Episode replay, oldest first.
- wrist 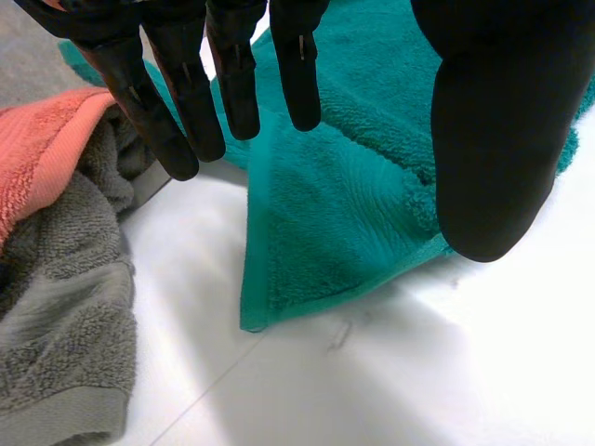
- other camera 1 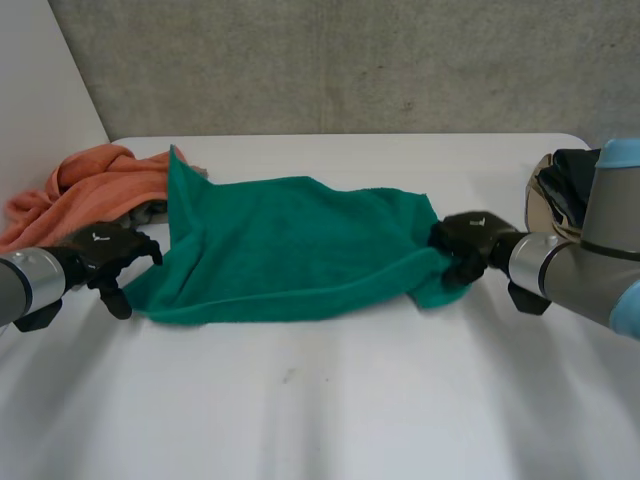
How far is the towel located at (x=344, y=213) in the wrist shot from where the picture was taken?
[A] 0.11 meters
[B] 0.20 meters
[B] 0.20 meters
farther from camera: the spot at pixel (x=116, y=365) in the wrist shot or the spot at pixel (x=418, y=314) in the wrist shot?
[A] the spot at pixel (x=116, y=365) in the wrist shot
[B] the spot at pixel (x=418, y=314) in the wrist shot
[A] the spot at pixel (x=116, y=365) in the wrist shot
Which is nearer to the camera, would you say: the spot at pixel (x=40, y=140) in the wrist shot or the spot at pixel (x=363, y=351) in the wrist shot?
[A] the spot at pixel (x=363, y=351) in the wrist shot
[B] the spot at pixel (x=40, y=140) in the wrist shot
[A] the spot at pixel (x=363, y=351) in the wrist shot
